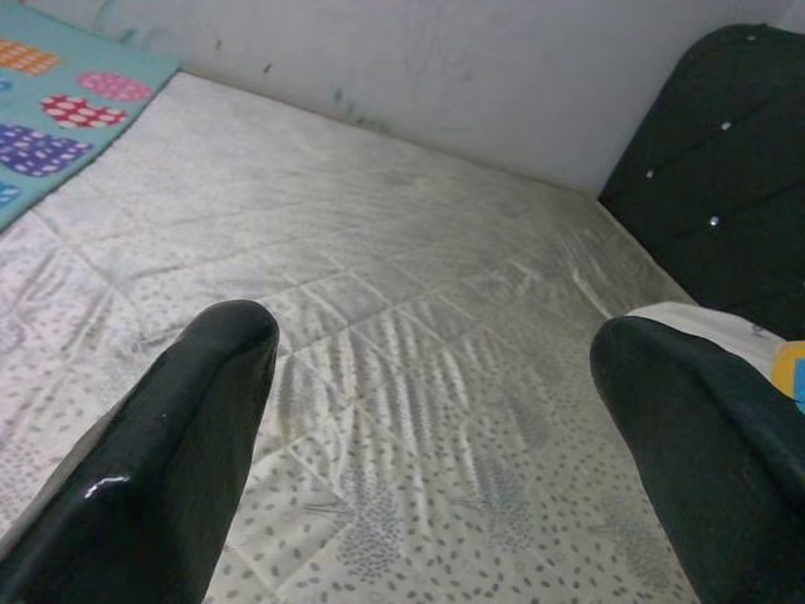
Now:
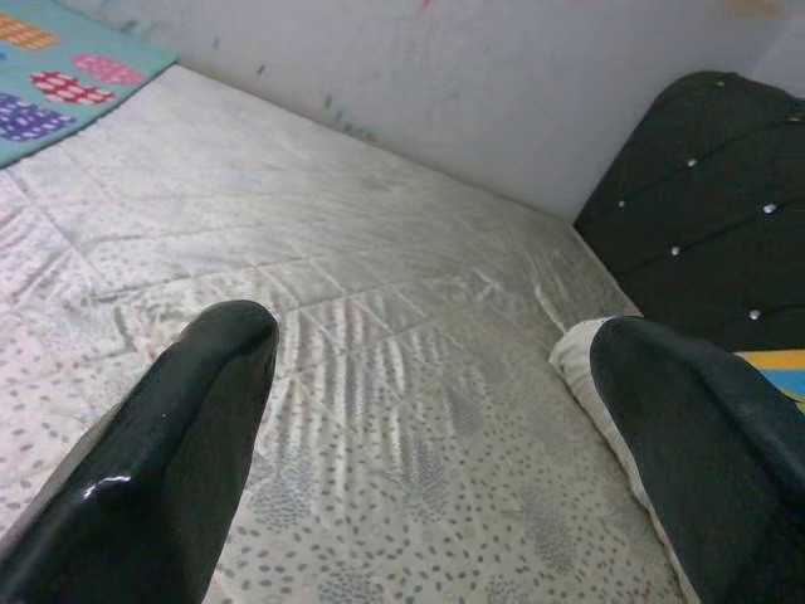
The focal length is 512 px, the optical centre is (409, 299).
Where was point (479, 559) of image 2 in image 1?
[575, 585]
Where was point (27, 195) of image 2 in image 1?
[58, 236]
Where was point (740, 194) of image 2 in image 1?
[783, 157]
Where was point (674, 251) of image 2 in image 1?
[713, 221]
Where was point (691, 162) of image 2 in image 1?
[725, 126]
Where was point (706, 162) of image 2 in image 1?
[742, 125]
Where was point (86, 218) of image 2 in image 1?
[120, 253]
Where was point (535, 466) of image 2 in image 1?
[610, 472]
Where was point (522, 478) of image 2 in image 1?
[600, 488]
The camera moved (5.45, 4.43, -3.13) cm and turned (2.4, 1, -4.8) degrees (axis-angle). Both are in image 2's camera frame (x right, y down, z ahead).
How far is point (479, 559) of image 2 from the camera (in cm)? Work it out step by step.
Same point in image 1: (575, 585)
Lens distortion: small
Without the rotation = (575, 585) rotated by (-2.4, -1, 4.8) degrees = (543, 625)
Shift in y = 625 - 559 = 66 px
Pixels from centre = 625 - 299 = 326 px
Depth = (focal length · move down - pixels from centre · move ahead) / shift = (512 · 4.43 - 326 · (-3.13)) / 66 = (2268.16 - (-1020.38)) / 66 = 3288.54 / 66 = 49.8 cm
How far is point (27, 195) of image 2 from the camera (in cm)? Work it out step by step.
Same point in image 1: (58, 236)
Lens distortion: small
Without the rotation = (58, 236) rotated by (-2.4, -1, 4.8) degrees = (52, 227)
Shift in y = 227 - 195 = 32 px
Pixels from centre = 227 - 299 = -72 px
Depth = (focal length · move down - pixels from centre · move ahead) / shift = (512 · 4.43 - (-72) · (-3.13)) / 32 = (2268.16 - 225.36) / 32 = 2042.8 / 32 = 63.8 cm
